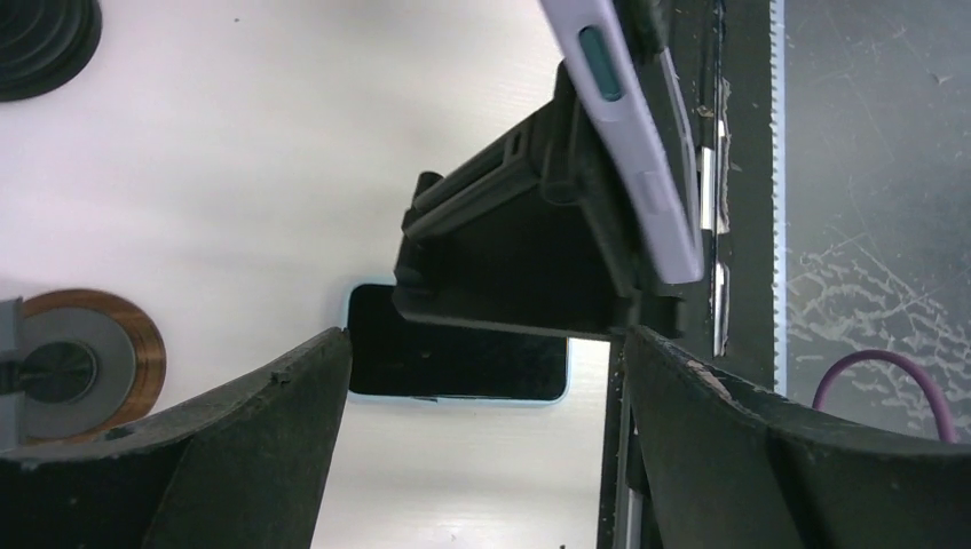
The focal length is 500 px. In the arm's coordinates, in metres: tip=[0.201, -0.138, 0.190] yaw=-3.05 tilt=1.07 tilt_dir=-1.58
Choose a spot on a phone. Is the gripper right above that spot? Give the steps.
Phone: at (429, 363)
Spot straight below the gripper: (442, 352)
Offset right in the picture ≈ -0.008 m
Offset up in the picture ≈ -0.006 m
Picture right, in the arm's axes = (cos(yaw), sin(yaw)) = (cos(-3.05), sin(-3.05)) = (-0.996, -0.091)
Picture up, in the arm's axes = (-sin(yaw), cos(yaw)) = (0.091, -0.996)
Move = offset right × picture right + offset up × picture up = -0.008 × (-0.996, -0.091) + (-0.006) × (0.091, -0.996) = (0.007, 0.007) m
Goal = tip + move = (0.201, -0.138) + (0.007, 0.007) = (0.208, -0.131) m
Length of the move = √(0.007² + 0.007²) = 0.010 m
Lined up (within 0.02 m)? 0.010 < 0.02, so yes
